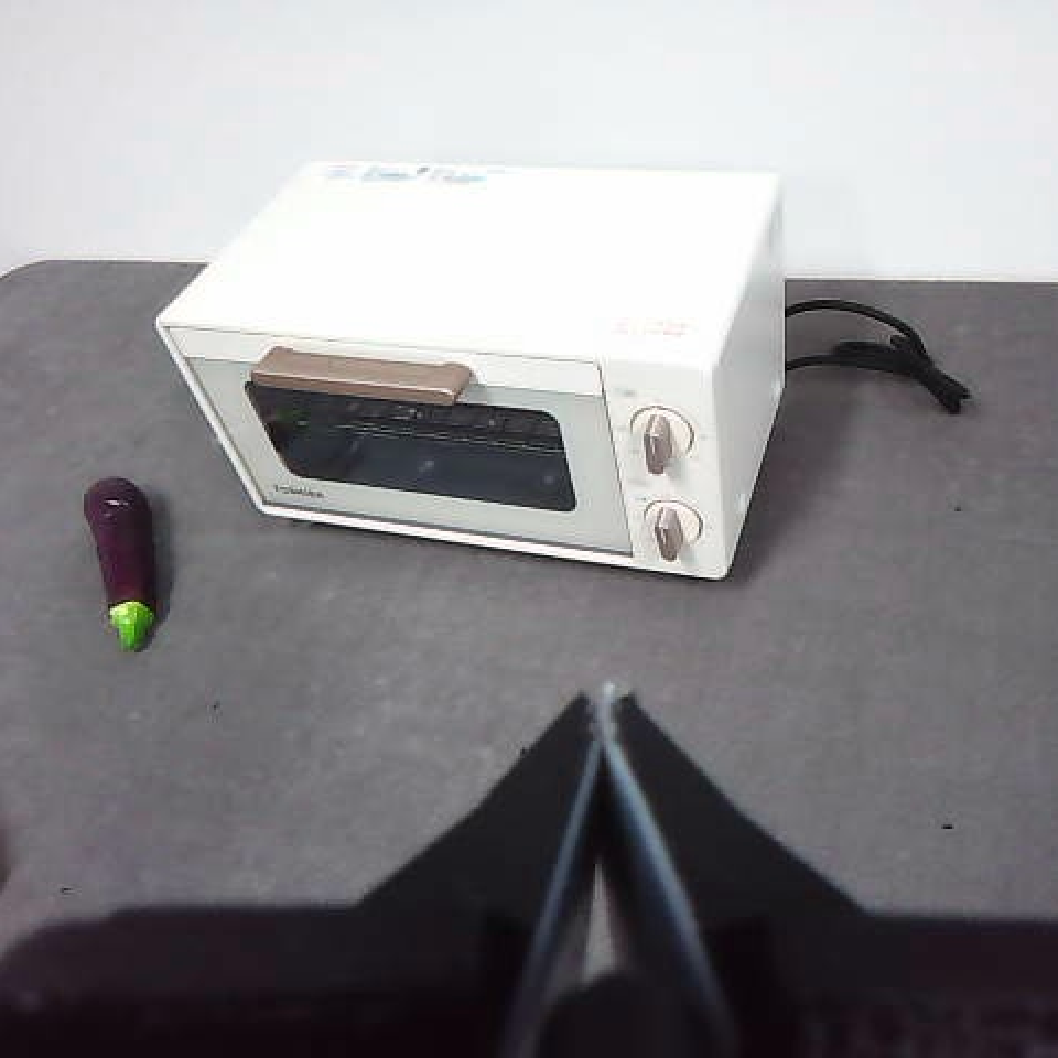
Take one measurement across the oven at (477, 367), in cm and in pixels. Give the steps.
Actual span ≈ 26.5 cm
Edge pixels: (472, 543), (483, 168)
Span in pixels = √((483 − 472)² + (543 − 168)²) = 375 px
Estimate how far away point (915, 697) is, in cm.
60.9
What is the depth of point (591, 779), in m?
0.11
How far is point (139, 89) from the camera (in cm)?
94.3
